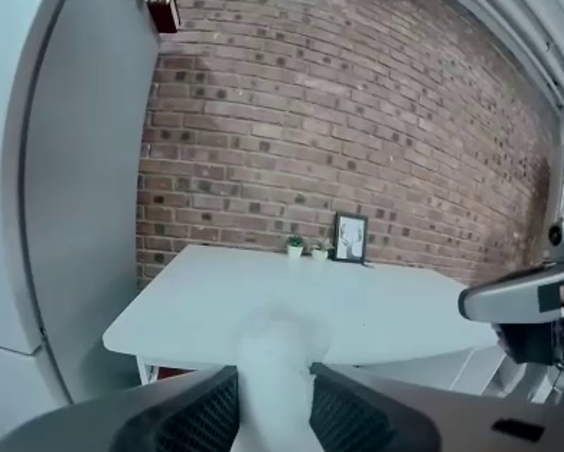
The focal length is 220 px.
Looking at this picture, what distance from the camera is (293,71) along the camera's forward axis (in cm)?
80.6

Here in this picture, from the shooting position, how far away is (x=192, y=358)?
9.77 inches

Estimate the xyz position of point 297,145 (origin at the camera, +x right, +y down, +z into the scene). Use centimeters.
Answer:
(6.2, -31.8, 85.2)

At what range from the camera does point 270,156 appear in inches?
32.98

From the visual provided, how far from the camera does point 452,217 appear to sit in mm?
1075

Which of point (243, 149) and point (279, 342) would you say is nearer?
point (279, 342)

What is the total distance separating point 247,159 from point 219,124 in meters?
0.17

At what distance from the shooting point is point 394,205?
97.9 cm

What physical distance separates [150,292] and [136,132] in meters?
0.54

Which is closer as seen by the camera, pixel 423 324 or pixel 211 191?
pixel 423 324

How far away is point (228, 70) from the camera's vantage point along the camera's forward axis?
2.488ft

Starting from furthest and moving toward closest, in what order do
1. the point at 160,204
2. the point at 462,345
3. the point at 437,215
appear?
the point at 437,215, the point at 160,204, the point at 462,345

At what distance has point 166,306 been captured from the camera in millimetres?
359

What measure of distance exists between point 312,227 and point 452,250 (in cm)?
91.1

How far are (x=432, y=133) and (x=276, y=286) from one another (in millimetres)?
1083

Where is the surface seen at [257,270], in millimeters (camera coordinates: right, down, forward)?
(-74, 133, 640)

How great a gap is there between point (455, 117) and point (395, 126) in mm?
452

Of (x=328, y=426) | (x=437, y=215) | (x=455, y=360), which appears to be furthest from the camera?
(x=437, y=215)

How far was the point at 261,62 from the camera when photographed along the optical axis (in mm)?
778

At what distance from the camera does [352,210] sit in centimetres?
93.8

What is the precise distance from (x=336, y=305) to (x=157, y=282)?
16.68 inches

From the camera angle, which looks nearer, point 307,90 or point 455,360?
point 455,360

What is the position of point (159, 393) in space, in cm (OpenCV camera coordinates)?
(-4.2, 5.5, 5.4)
